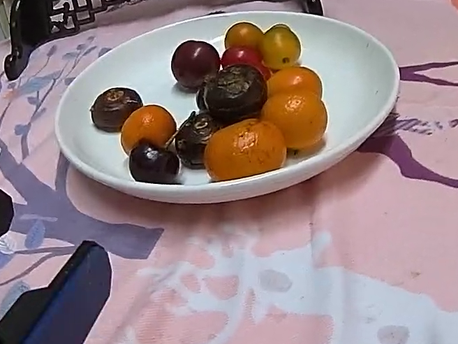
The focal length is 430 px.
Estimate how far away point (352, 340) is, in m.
0.171
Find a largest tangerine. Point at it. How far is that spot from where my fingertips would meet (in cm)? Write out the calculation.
Where the fingertips would meet: pixel (296, 239), depth ≈ 12.9 cm
Largest tangerine: pixel (246, 148), depth ≈ 22.5 cm
Ahead = object depth - fingertip depth = 22.5 - 12.9 = 9.6 cm
Right of the fingertips ≈ -2.6 cm
Down from the fingertips ≈ -2.2 cm
Straight-line distance = √(ahead² + right² + down²) = √(9.6² + (-2.6)² + (-2.2)²) = 10.2 cm
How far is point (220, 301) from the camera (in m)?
0.194
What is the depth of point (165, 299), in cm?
19.3
